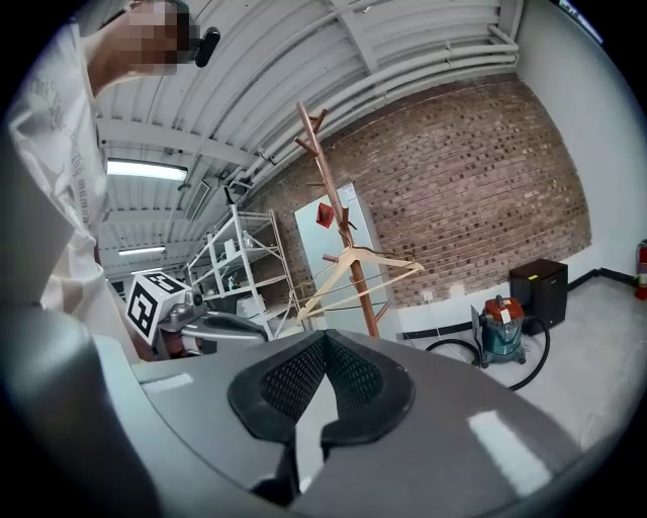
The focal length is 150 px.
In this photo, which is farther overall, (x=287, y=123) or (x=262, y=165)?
(x=262, y=165)

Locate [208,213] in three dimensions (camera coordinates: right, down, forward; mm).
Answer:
(-2345, -810, 2553)

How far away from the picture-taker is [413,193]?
1283 mm

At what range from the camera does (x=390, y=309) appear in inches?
40.01

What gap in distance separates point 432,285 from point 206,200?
134.57 inches

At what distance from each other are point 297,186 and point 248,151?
3.122 feet

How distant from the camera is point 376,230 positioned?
4.932 ft

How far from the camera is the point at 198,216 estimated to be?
241.5 centimetres

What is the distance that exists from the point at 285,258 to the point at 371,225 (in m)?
1.347

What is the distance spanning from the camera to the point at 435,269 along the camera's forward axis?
1.267 metres

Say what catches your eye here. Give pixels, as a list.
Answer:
- hanger [356,268]

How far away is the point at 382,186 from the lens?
1.416 metres

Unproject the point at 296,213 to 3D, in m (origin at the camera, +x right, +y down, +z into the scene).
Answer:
(-0.243, -0.331, 1.207)

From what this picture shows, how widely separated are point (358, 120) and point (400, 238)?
1434 millimetres

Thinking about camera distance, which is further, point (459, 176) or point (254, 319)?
point (254, 319)

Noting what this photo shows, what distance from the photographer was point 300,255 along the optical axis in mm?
1996

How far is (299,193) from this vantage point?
6.259 ft

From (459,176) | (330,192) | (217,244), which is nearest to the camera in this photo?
(330,192)
